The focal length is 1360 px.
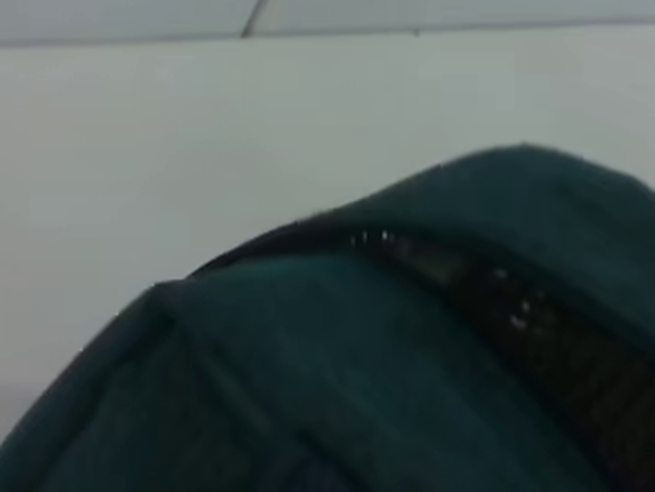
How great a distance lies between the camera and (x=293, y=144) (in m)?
0.497

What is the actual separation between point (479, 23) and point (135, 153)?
0.654ft

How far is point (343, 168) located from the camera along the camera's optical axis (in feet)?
1.640

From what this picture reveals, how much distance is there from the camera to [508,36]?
0.605m

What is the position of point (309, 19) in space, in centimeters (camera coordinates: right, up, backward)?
(-0.7, 9.0, -53.4)

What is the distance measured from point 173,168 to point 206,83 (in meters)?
0.050

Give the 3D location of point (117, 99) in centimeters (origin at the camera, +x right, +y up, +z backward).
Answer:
(-7.3, 5.1, -47.2)

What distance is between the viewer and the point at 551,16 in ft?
2.024

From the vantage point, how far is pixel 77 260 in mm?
418

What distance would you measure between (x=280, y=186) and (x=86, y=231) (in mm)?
80

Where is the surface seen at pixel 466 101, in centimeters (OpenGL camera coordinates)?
(5.7, 5.9, -56.0)

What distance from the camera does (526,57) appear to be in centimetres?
60.1

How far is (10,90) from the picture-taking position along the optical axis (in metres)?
0.452

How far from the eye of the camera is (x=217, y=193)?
0.464 meters

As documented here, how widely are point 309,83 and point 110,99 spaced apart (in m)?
0.088

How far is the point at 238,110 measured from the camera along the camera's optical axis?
0.496m
